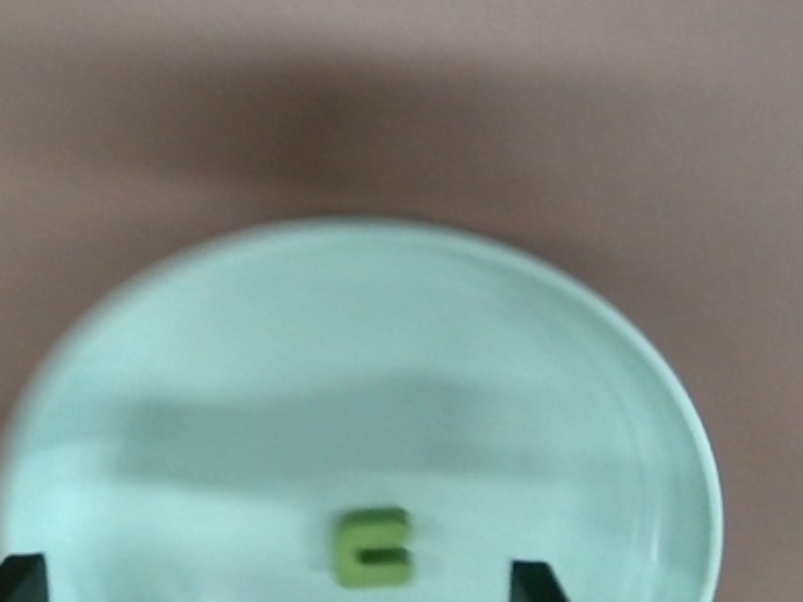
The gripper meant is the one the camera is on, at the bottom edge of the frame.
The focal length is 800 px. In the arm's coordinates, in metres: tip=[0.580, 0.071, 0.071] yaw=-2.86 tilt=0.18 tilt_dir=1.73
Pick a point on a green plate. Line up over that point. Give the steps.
Green plate: pixel (307, 389)
Spot straight below the gripper: (302, 429)
Gap right in the picture ~ 0.002 m
Gap up in the picture ~ 0.013 m
Picture right, in the arm's axes = (cos(yaw), sin(yaw)) = (cos(-2.86), sin(-2.86)) = (-0.961, -0.278)
Picture up, in the arm's axes = (-sin(yaw), cos(yaw)) = (0.278, -0.961)
Move = gap right * picture right + gap up * picture up = 0.002 * (-0.961, -0.278) + 0.013 * (0.278, -0.961) = (0.002, -0.013) m
Target = tip + move = (0.580, 0.071) + (0.002, -0.013) = (0.582, 0.058) m
Distance to move = sqrt(0.002**2 + (-0.013)**2) = 0.013 m
Lined up before the move (within 0.02 m)? 0.013 < 0.02, so yes
